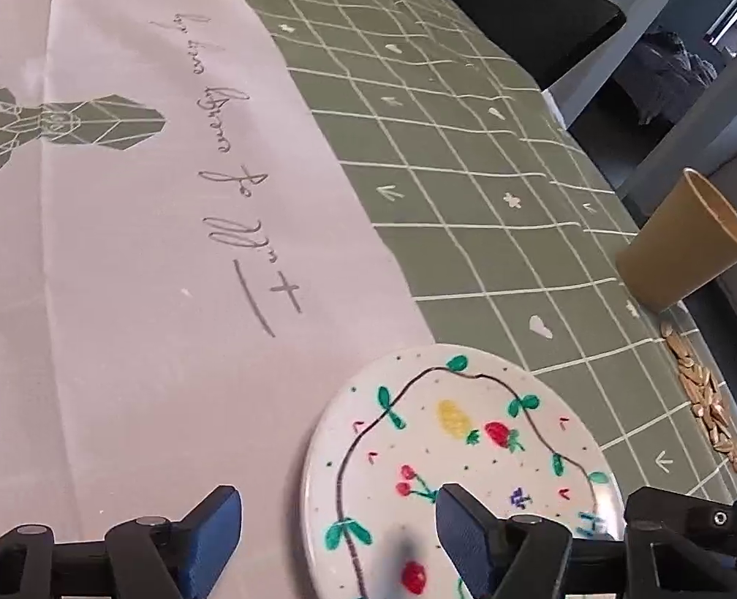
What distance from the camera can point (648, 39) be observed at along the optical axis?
10.743ft

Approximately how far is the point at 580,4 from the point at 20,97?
1.753 ft

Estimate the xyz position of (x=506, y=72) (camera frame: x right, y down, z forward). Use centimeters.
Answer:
(13.7, -22.7, 50.0)

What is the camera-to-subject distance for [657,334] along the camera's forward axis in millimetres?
338

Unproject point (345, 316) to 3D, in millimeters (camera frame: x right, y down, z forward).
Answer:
(-9, 7, 222)

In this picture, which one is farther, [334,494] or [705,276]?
[705,276]

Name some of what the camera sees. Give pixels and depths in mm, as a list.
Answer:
- white plate [452,456]: 197 mm
- black chair [511,10]: 569 mm
- tan paper cup [680,243]: 315 mm

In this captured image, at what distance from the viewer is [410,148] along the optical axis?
328 millimetres

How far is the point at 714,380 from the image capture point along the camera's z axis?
0.34 metres

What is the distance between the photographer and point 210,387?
0.580 ft

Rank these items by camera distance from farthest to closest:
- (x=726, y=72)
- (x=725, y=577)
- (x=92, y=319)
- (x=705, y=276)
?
(x=726, y=72) > (x=705, y=276) > (x=92, y=319) > (x=725, y=577)

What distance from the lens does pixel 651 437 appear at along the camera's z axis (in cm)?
26.7

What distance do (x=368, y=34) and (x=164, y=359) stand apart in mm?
360

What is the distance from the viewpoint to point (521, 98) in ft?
1.54

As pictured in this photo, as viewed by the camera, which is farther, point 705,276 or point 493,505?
point 705,276

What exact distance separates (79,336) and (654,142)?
357.4cm

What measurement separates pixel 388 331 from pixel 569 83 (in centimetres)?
137.8

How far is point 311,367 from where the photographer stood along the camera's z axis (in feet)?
0.65
